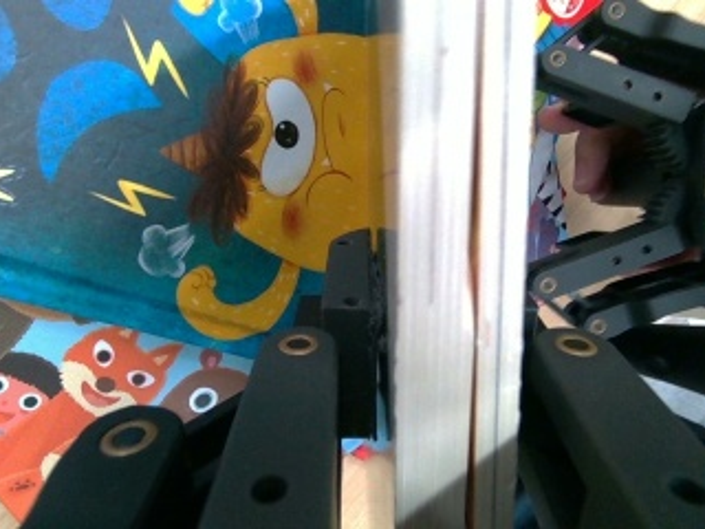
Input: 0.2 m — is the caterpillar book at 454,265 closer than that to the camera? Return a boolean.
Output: true
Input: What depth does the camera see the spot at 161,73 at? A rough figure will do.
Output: 0.13 m
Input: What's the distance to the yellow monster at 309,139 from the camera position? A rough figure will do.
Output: 0.16 m
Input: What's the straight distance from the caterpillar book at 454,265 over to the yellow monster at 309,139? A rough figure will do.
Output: 0.11 m
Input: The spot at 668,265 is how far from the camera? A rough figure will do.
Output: 0.17 m
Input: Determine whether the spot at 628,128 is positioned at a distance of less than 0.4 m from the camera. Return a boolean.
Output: true
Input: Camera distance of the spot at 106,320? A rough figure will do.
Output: 0.14 m
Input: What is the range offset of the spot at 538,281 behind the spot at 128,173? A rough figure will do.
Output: 0.03 m
